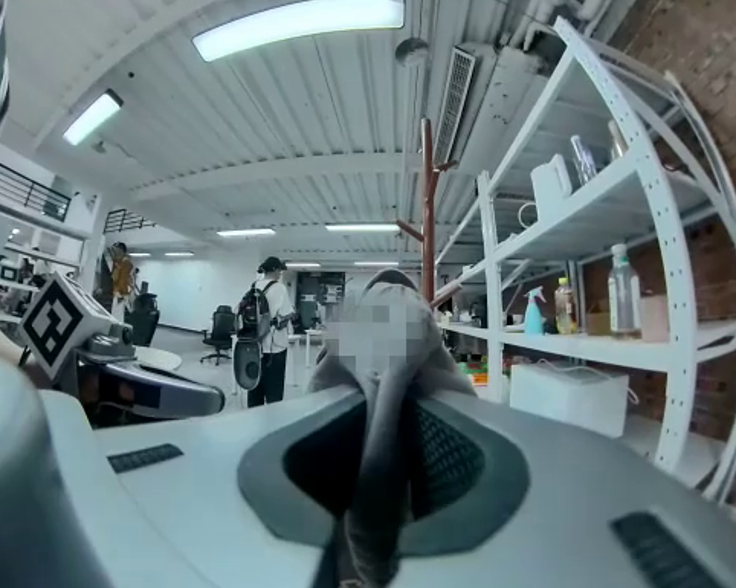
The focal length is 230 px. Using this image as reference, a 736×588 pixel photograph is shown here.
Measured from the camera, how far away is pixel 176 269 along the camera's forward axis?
4924 mm

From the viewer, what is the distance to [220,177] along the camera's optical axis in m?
2.602

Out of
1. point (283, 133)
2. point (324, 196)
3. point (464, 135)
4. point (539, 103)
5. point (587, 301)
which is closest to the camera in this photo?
point (539, 103)

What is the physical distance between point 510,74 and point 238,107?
2292 millimetres

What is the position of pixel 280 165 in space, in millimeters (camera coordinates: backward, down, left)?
(-2475, -1530, 1093)

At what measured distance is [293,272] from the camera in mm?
5053

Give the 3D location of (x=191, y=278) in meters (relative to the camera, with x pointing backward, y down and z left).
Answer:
(-4.933, -0.289, 4.300)

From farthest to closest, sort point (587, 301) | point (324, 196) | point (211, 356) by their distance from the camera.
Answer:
point (211, 356), point (324, 196), point (587, 301)

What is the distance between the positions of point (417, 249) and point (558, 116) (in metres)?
4.306

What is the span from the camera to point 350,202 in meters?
3.550

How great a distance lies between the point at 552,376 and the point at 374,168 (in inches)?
97.15

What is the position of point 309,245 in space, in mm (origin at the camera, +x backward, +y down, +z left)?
(-4811, -1033, 1269)

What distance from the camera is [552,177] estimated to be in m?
0.649

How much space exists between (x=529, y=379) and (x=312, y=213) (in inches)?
158.16

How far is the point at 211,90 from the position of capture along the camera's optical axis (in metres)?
1.394

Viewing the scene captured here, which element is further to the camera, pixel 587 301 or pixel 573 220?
pixel 587 301

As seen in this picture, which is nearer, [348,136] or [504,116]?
[504,116]

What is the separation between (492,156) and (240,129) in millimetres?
2580

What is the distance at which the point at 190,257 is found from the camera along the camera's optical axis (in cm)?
492.9

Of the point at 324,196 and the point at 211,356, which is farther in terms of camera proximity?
the point at 211,356

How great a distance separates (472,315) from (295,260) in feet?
13.417

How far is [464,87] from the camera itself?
3.646 feet

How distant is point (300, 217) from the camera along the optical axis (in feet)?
13.787
